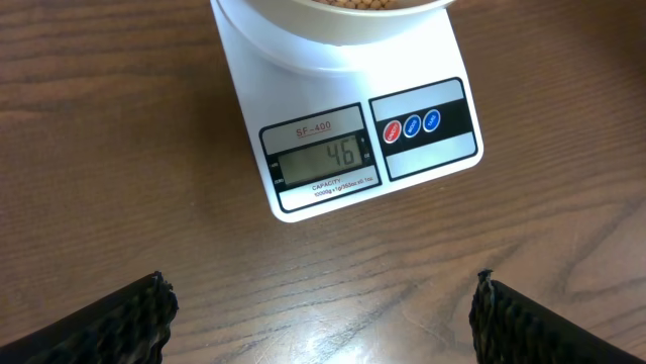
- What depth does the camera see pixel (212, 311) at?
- 0.209 meters.
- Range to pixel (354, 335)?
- 0.219 meters.
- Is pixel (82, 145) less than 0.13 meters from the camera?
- No.
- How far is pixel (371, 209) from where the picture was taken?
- 0.227 meters.
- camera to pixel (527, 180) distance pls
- 0.243 meters.
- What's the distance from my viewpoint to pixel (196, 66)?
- 0.220 meters.
